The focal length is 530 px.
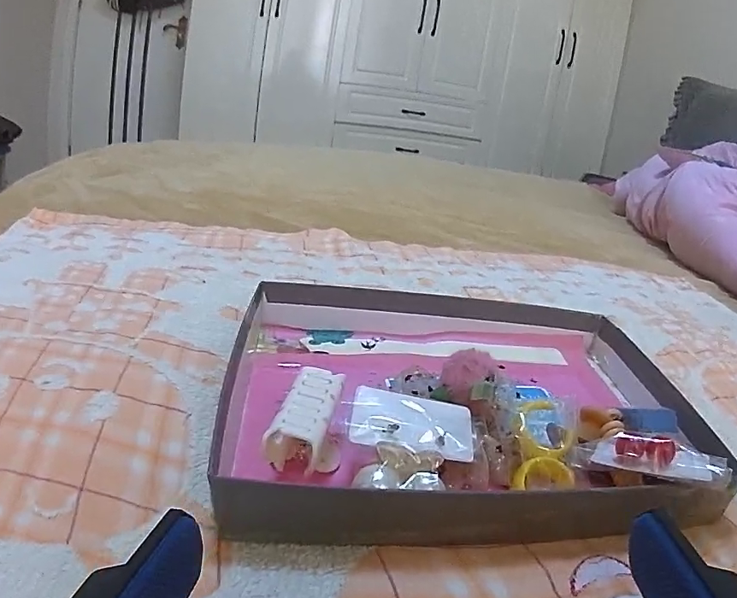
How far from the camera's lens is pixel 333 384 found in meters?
0.284

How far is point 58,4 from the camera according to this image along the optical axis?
246.9 cm

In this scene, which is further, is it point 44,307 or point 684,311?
point 684,311

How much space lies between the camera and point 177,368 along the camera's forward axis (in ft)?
1.119

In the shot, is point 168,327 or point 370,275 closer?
point 168,327

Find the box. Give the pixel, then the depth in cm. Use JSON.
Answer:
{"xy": [473, 521], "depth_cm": 22.3}

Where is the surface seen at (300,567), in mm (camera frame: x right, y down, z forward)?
(-32, 116, 207)

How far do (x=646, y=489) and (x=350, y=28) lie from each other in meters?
2.657

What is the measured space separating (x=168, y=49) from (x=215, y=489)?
3.188 metres

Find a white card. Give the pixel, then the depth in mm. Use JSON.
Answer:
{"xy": [408, 426], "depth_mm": 257}

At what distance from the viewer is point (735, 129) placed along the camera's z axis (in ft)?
5.203

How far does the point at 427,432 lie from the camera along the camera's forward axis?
0.840ft

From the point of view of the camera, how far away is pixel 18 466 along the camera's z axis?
229 millimetres

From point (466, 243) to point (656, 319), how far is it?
300 millimetres

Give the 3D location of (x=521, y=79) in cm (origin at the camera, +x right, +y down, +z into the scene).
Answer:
(80.2, -122.1, 262.3)

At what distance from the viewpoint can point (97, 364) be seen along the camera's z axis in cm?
33.0

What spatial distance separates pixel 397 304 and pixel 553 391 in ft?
0.463

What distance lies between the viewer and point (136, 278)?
47.8cm

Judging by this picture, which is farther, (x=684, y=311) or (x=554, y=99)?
(x=554, y=99)

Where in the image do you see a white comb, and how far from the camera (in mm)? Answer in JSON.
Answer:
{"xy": [306, 417], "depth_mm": 252}
